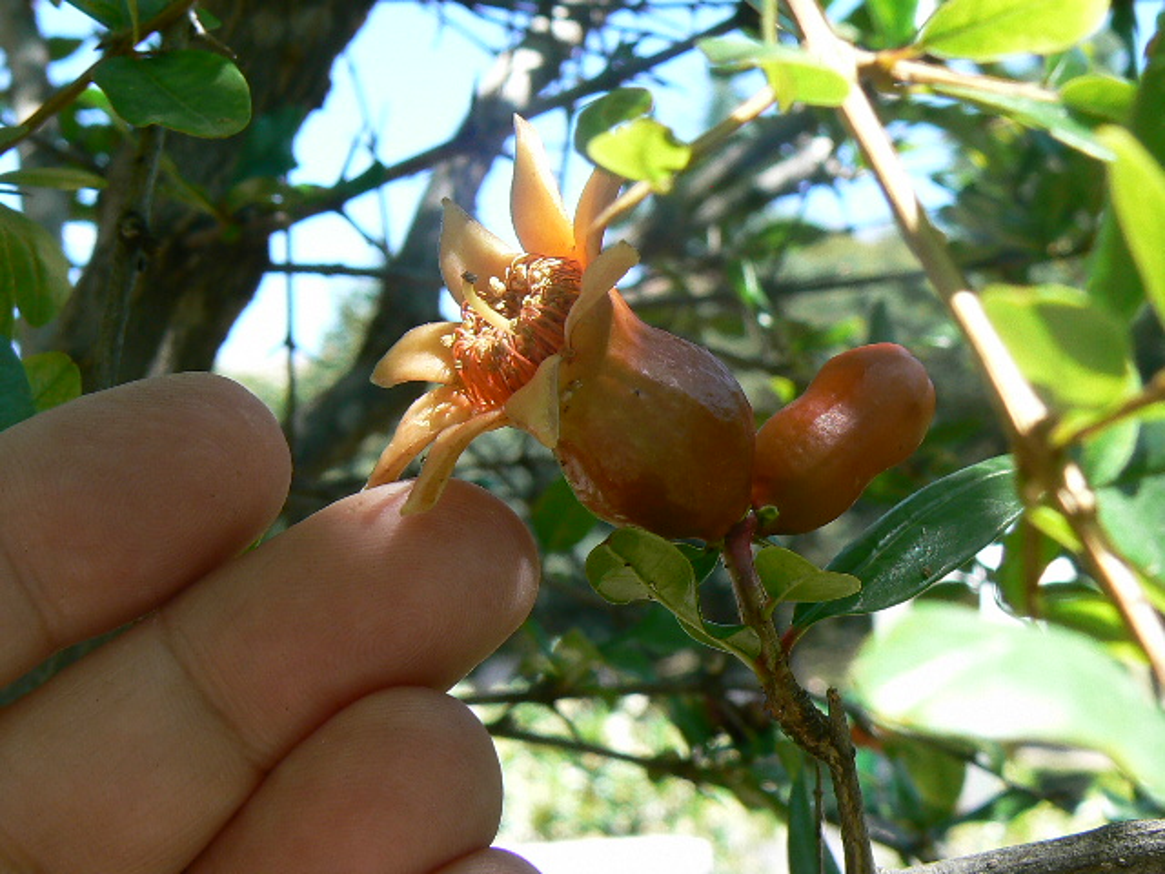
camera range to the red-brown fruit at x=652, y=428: 141 mm
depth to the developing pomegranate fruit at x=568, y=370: 144 mm
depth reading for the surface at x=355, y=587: 168 mm
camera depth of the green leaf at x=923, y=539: 140 mm
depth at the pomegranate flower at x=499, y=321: 152 mm
